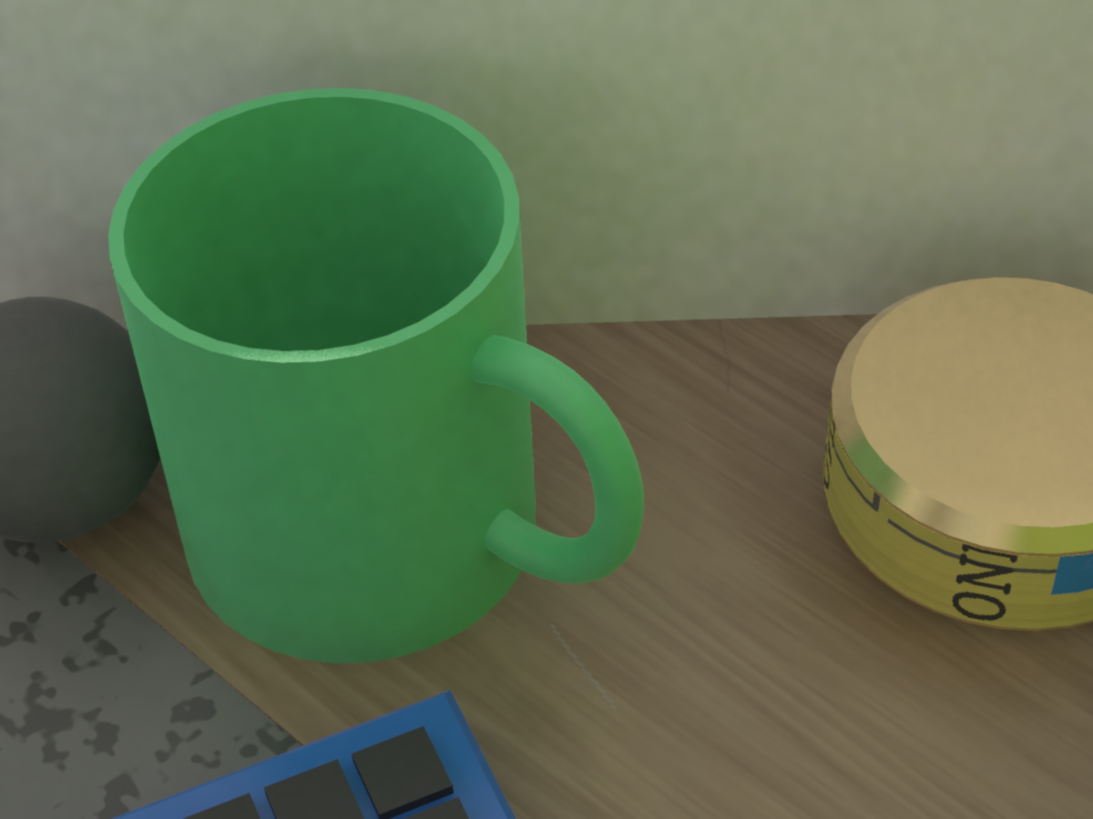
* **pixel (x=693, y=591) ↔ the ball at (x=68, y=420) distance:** 145 mm
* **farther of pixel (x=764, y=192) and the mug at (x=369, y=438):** pixel (x=764, y=192)
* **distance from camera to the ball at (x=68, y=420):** 446 mm
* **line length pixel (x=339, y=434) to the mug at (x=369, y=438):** 6 mm
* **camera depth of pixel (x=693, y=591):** 467 mm
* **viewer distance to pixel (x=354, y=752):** 424 mm
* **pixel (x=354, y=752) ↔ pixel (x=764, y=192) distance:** 171 mm
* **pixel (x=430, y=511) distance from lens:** 427 mm
